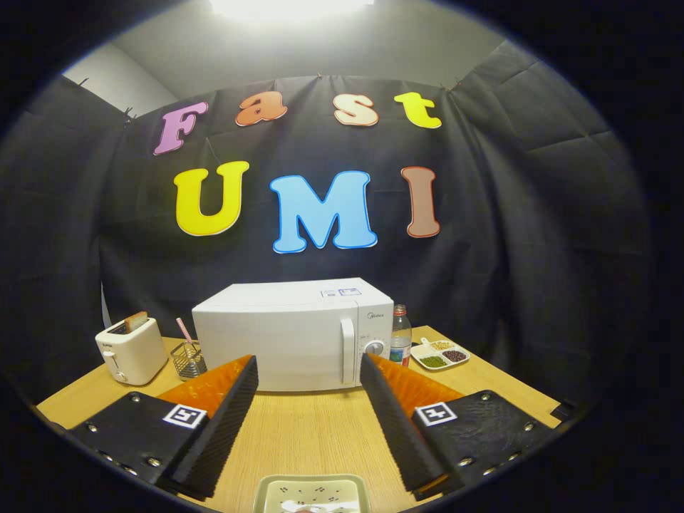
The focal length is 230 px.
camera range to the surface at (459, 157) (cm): 80
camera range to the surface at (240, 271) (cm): 75
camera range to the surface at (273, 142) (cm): 75
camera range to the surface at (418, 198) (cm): 80
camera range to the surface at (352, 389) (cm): 45
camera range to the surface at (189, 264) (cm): 71
